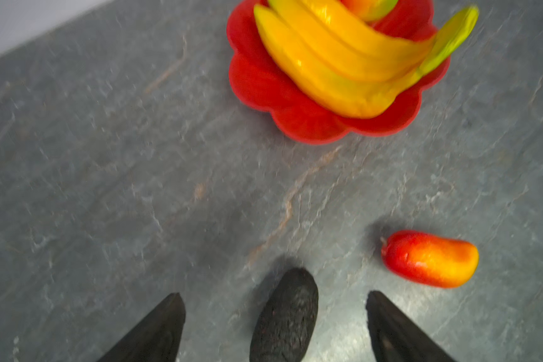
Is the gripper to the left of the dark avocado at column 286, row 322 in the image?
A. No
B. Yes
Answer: B. Yes
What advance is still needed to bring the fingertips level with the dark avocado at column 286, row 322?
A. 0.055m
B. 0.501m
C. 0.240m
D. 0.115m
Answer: A. 0.055m
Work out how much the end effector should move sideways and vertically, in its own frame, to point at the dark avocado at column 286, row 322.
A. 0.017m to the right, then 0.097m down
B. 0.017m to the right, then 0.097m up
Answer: A. 0.017m to the right, then 0.097m down
